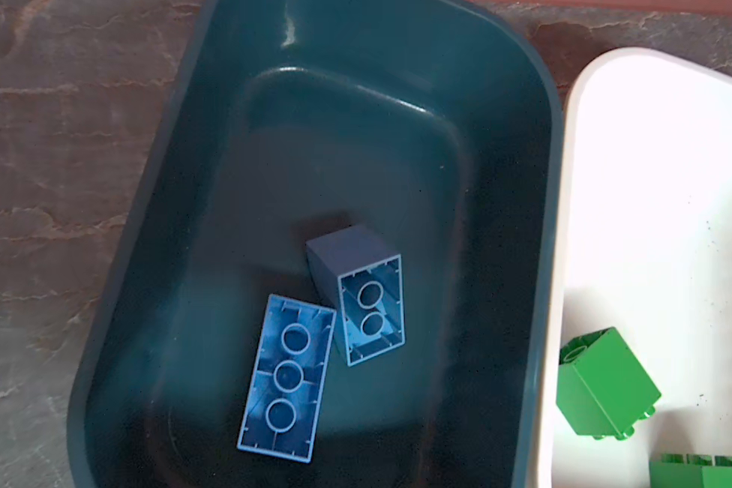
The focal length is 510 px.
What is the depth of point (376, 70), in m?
0.273
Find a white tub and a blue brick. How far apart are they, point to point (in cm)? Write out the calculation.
White tub: pixel (707, 246), depth ≈ 31.0 cm
Blue brick: pixel (287, 377), depth ≈ 22.4 cm
Offset in the image plane ≈ 25.8 cm
Depth offset = 31.0 - 22.4 = 8.6 cm
Straight-line distance = √(offset in the image plane² + depth offset²) = √(25.8² + 8.6²) = 27.2 cm
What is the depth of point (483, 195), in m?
0.274
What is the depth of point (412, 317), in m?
0.263
